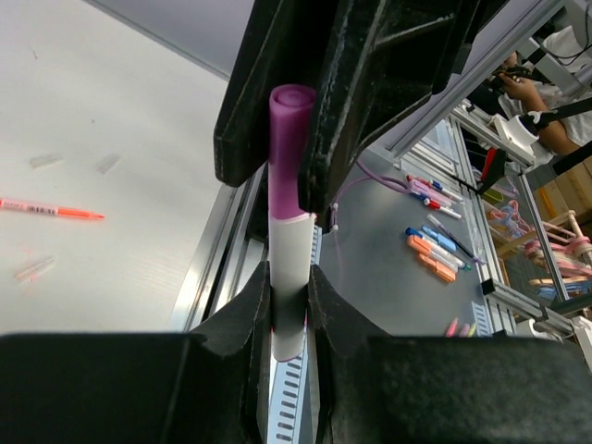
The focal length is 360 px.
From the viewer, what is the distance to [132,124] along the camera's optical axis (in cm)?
50.4

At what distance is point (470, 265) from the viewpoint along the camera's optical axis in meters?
0.743

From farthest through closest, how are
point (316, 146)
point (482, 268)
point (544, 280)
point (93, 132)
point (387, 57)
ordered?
point (544, 280) > point (482, 268) > point (93, 132) > point (387, 57) > point (316, 146)

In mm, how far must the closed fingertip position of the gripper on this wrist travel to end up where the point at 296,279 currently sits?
33

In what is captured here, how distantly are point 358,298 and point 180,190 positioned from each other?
0.300 metres

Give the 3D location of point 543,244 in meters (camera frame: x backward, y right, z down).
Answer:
(-1.830, 1.262, 0.098)

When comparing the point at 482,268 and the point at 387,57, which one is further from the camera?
the point at 482,268

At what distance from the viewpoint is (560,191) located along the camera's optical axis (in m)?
3.433

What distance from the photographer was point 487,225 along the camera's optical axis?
2.915 ft

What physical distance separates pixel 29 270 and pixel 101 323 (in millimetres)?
85

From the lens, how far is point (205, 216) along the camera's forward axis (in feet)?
1.585

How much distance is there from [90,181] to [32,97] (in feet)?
0.458

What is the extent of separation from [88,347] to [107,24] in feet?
2.361

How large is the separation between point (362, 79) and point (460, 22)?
2.43 inches

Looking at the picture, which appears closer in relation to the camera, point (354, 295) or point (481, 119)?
point (354, 295)

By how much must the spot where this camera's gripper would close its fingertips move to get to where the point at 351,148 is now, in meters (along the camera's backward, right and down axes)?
(0.073, 0.013, -0.036)

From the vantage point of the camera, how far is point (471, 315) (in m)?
0.658

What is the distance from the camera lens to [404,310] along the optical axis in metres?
0.577

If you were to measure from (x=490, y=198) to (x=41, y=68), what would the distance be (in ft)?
8.541

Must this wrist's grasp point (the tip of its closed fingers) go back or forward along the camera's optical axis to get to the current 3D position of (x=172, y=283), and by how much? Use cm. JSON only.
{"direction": "forward", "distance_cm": 26.2}

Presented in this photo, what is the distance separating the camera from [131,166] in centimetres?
46.7

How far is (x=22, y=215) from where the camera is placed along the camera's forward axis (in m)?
0.368

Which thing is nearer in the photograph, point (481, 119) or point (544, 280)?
point (481, 119)

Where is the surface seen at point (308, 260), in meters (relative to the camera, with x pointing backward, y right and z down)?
(-0.115, 0.004, 0.011)

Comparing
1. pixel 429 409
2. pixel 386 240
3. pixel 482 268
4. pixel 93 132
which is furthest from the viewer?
pixel 482 268

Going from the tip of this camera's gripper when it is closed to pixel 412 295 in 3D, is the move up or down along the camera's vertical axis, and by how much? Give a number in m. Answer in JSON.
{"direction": "down", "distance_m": 0.099}

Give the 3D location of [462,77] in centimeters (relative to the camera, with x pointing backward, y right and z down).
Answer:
(-69.0, 32.0, -28.7)
